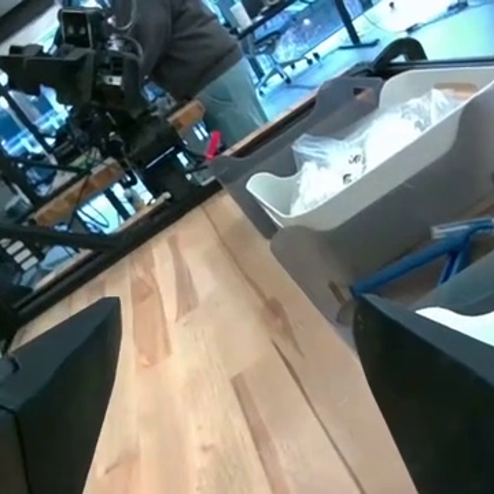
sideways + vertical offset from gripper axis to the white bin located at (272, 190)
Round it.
Move 6cm right and 5cm down.
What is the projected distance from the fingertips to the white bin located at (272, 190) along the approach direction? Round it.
The white bin located at (272, 190) is 34cm ahead.
